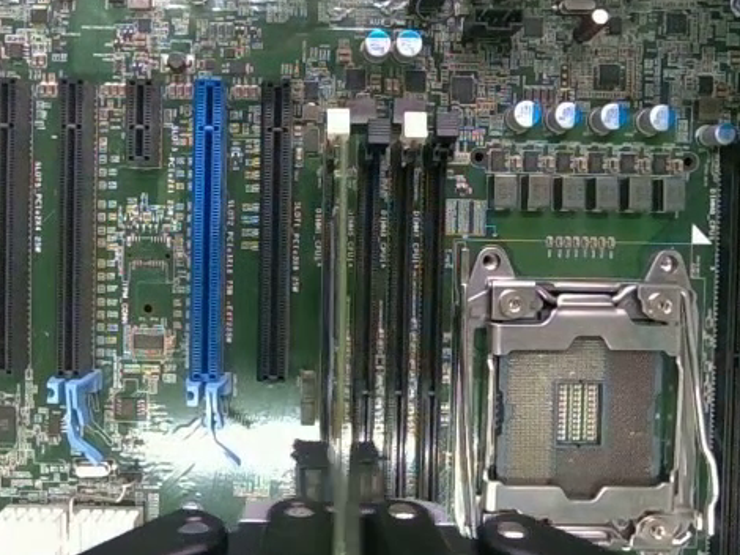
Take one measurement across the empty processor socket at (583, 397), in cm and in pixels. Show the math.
Physical size ≈ 6.8 cm
Edge pixels: (485, 397), (696, 397)
Size in pixels = 696 - 485 = 211 px
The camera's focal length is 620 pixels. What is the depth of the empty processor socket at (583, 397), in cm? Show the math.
Distance from the camera = focal length * physical size / size in pixels = 620 * 6.8 / 211 = 20.0 cm
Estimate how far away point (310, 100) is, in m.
0.194
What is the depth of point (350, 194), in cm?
19.2
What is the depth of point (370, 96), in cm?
19.1
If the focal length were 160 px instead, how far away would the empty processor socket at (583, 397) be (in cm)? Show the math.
Distance from the camera = focal length * physical size / size in pixels = 160 * 6.8 / 211 = 5.2 cm
